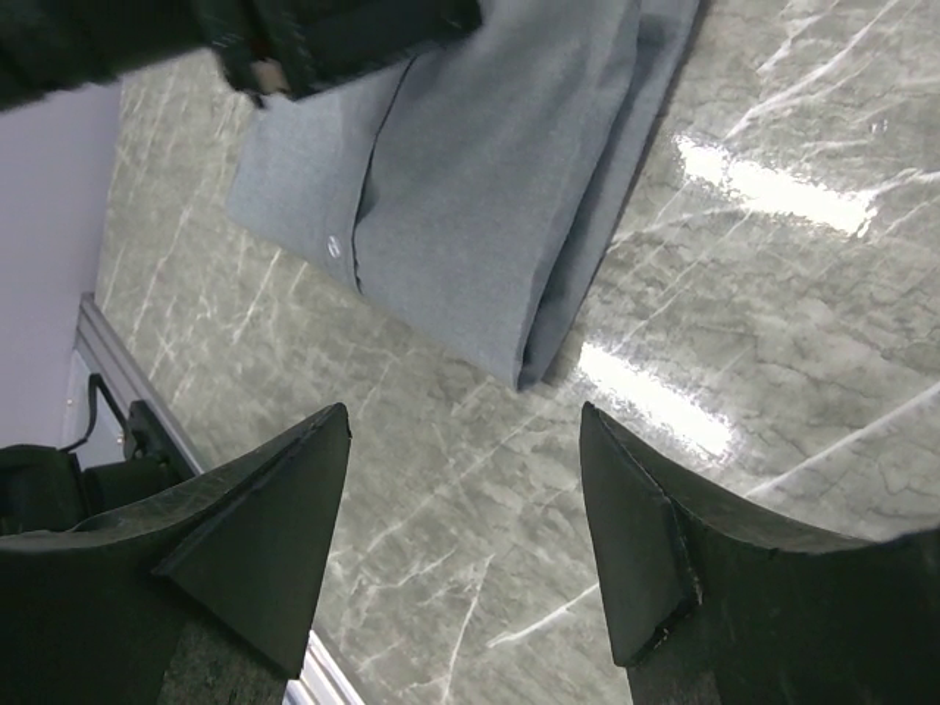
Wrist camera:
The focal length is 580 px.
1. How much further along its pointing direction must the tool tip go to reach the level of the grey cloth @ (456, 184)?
14.4 centimetres
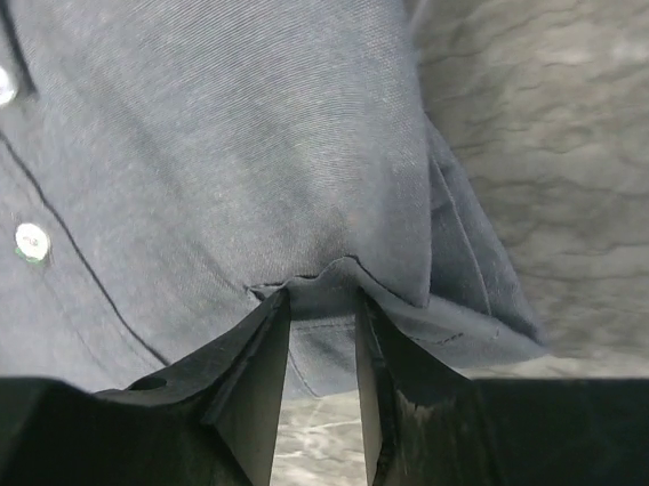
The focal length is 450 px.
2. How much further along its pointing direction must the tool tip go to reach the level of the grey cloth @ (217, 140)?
3.1 centimetres
